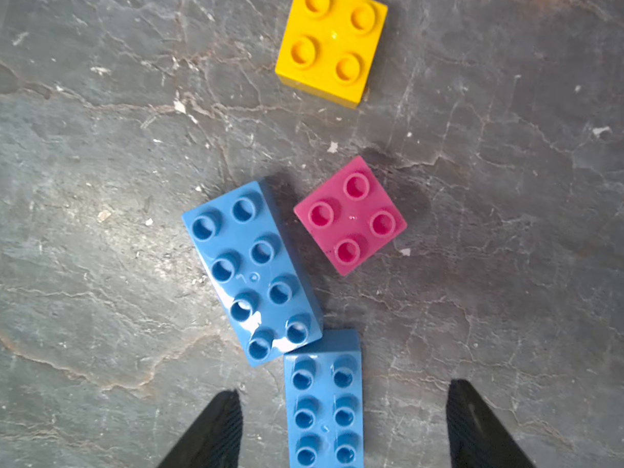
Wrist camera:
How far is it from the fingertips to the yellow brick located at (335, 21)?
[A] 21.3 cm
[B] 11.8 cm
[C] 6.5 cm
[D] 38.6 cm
[B]

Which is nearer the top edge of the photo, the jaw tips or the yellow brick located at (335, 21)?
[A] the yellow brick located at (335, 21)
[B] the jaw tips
[A]

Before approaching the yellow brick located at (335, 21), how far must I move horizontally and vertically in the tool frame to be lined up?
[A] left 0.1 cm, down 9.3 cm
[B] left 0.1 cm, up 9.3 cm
[B]

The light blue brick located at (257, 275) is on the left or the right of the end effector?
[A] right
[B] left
[B]

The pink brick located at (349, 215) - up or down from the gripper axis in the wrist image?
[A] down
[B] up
[B]

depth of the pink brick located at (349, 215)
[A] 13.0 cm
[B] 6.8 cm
[A]

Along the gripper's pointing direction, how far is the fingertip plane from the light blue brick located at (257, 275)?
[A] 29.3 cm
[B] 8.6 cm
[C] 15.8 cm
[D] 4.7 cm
[D]

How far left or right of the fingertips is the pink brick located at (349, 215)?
right 0.4 cm

